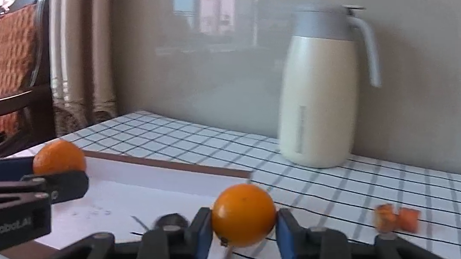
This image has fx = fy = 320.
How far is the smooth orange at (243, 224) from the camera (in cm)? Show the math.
True size ≈ 2.9 cm
Endpoints: (243, 184), (243, 246)
Size in pixels = 246 − 184 = 62 px
Distance from the camera = focal length × true size / size in pixels = 320 × 2.9 / 62 = 15.0 cm
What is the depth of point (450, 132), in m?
0.516
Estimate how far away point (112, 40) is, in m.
0.859
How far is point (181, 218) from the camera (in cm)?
34.5
